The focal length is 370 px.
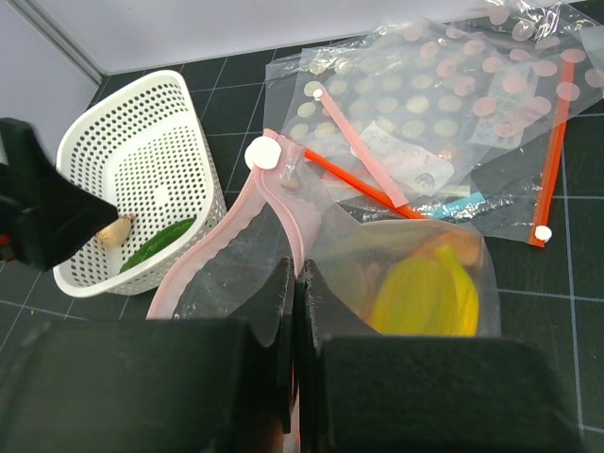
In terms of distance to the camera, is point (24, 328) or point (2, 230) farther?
point (24, 328)

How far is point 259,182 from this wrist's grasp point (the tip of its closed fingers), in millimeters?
42

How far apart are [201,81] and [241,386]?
0.73m

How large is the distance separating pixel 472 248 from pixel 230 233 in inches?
11.26

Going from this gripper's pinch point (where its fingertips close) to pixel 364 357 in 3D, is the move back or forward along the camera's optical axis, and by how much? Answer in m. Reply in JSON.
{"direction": "back", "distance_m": 0.117}

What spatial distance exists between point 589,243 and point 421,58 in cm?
32.2

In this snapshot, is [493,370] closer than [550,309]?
Yes

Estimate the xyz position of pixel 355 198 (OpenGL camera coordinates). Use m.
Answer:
(0.064, 0.034, -0.457)

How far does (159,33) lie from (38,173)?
594 millimetres

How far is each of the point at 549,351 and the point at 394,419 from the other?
0.38m

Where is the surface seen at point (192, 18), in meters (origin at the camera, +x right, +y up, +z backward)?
(-0.202, 0.376, -0.664)

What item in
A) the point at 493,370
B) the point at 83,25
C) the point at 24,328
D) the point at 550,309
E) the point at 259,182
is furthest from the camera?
the point at 83,25

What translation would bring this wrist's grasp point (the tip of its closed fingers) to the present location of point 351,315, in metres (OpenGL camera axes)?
(0.014, -0.004, 0.060)

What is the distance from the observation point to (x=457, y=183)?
1.378 ft

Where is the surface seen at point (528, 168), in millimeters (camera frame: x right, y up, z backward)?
(247, 63, -403)

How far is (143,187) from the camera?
60.0cm

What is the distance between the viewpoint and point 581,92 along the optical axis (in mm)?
415

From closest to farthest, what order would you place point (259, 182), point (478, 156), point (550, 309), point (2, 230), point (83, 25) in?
point (259, 182)
point (2, 230)
point (550, 309)
point (478, 156)
point (83, 25)

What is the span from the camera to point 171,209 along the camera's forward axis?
0.56 metres

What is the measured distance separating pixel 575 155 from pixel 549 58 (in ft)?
0.45

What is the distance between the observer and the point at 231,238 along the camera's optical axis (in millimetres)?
188

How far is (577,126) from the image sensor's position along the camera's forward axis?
409 millimetres

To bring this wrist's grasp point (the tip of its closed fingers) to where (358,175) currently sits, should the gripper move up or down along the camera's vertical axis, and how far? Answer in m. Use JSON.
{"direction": "up", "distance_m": 0.083}

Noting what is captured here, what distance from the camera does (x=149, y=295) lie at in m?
0.50

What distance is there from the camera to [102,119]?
618 millimetres

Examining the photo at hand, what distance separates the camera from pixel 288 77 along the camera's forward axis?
0.60 meters

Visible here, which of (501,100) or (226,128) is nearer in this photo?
(501,100)
